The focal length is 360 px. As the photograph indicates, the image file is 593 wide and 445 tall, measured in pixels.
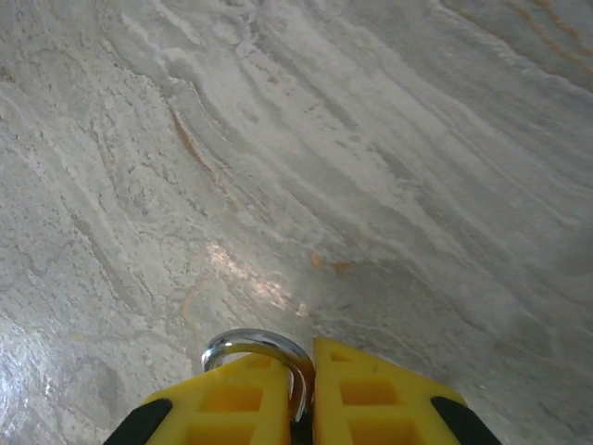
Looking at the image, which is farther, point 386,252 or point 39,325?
point 39,325

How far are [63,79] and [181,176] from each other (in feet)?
0.20

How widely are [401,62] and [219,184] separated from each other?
0.06 metres

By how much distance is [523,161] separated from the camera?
0.09 m

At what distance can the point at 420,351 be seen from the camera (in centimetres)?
10.0

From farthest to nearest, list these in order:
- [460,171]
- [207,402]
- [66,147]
[66,147], [460,171], [207,402]

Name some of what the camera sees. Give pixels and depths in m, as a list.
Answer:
- silvery shackle [255, 346]: 0.082 m

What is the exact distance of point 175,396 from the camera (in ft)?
0.21

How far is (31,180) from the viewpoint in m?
0.14

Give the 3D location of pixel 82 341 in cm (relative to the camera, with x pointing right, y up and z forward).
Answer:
(-8.5, -4.7, 14.2)

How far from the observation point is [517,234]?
8.9 cm

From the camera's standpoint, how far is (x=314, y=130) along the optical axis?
0.10 metres

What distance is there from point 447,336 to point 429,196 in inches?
1.50

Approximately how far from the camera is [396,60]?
9.4cm

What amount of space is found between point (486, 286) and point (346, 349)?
0.133 ft

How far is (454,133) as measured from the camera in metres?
0.09

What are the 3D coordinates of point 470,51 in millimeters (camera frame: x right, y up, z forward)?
(42, 42, 88)

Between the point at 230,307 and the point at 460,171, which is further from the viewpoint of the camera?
the point at 230,307
